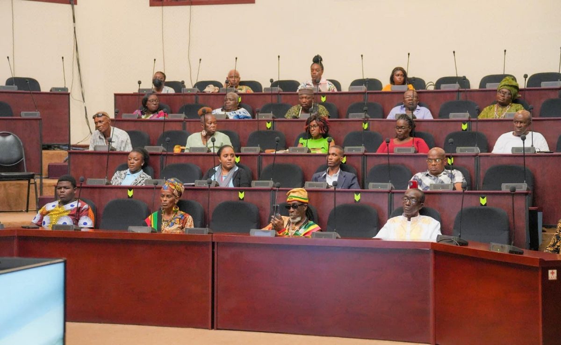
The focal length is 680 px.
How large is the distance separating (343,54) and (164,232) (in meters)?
5.96

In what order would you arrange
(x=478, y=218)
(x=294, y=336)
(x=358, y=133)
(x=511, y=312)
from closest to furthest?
(x=511, y=312), (x=294, y=336), (x=478, y=218), (x=358, y=133)

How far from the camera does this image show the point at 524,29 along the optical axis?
909 centimetres

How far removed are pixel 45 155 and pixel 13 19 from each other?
2.88 m

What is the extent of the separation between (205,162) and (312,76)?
2580 mm

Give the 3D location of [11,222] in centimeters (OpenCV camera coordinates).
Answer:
(-227, 42, 573)

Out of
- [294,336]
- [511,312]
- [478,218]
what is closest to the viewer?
[511,312]

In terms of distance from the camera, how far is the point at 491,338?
10.9 feet

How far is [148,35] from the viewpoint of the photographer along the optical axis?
10.0m

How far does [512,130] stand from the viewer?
20.8ft

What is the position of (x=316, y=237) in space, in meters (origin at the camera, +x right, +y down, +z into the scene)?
(0.21, 0.38, 3.95)

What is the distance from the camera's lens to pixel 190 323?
4.04 meters

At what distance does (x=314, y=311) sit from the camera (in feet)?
12.7

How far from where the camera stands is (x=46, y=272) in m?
1.39

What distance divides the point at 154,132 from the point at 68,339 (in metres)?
3.75

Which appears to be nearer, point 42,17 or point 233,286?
point 233,286

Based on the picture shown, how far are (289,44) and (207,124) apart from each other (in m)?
3.49

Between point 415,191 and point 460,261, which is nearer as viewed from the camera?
point 460,261

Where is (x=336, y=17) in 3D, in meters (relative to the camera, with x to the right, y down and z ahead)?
(0.79, -2.19, 9.60)

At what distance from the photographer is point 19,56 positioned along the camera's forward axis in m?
9.52

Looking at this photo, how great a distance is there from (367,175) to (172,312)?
7.52ft

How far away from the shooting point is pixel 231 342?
3.75 m
